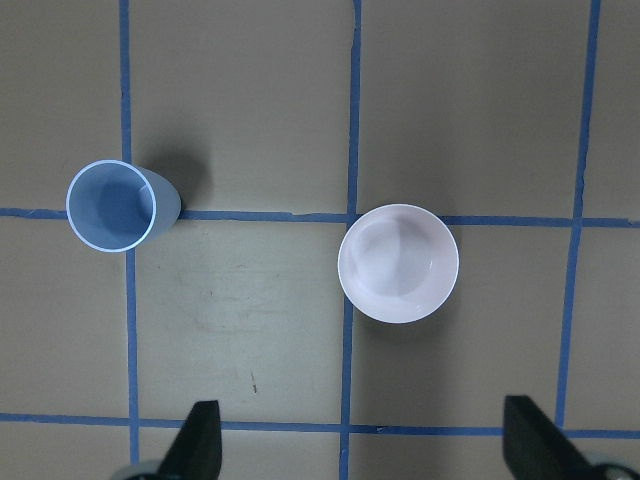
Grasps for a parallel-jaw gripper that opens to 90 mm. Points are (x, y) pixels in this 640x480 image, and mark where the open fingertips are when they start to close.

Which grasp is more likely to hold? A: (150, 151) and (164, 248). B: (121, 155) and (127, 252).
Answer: B

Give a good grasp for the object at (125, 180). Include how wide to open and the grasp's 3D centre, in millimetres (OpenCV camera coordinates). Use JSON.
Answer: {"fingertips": [[117, 155], [133, 252]], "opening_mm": 90, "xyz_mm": [-188, -32, 433]}

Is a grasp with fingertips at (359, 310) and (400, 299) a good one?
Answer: No

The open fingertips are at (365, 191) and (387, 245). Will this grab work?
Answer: Yes

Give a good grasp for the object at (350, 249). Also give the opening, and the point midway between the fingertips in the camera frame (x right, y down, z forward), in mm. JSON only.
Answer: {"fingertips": [[411, 272], [470, 265]], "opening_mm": 62, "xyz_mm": [118, 32, 490]}

